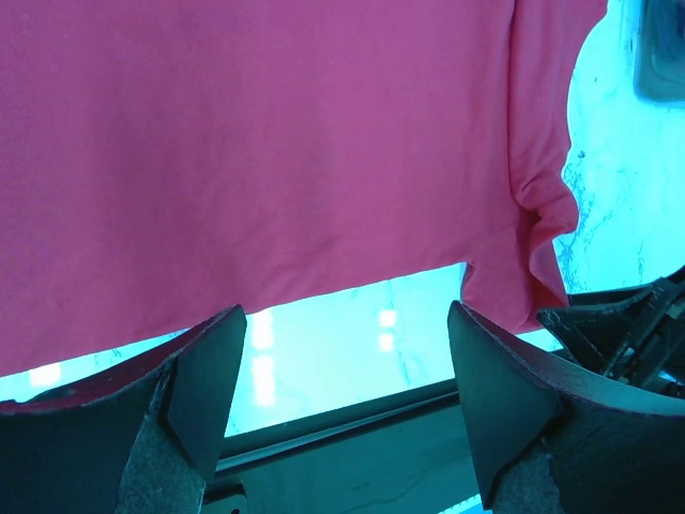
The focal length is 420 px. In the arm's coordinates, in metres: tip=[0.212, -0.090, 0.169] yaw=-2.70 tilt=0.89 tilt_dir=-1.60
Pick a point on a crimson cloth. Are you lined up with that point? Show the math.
Crimson cloth: pixel (208, 155)
Where the gripper would land if it went straight down: (232, 263)
Offset right in the image: about -0.015 m
Offset up in the image: about 0.072 m
Image right, in the arm's axes = (cos(yaw), sin(yaw)) = (cos(-2.70), sin(-2.70)) = (-0.904, -0.427)
Image up, in the arm's axes = (-sin(yaw), cos(yaw)) = (0.427, -0.904)
Move = offset right * image right + offset up * image up = -0.015 * (-0.904, -0.427) + 0.072 * (0.427, -0.904) = (0.044, -0.059) m
Goal = tip + move = (0.212, -0.090) + (0.044, -0.059) = (0.256, -0.149) m
Distance to move = sqrt(0.044^2 + (-0.059)^2) = 0.074 m
Lined up (within 0.02 m)? 0.074 >= 0.02, so no
